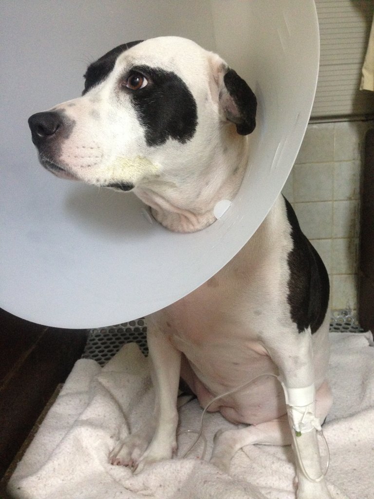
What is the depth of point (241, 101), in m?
0.556
